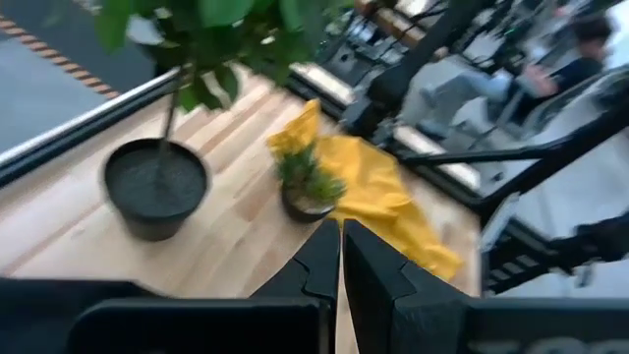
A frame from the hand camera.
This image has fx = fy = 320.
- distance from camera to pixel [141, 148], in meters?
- 0.415 m
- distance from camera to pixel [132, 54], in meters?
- 1.846 m
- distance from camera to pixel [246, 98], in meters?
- 0.704 m
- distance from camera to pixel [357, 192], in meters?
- 0.640 m
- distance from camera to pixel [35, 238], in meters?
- 0.377 m
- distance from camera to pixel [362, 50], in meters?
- 2.553 m
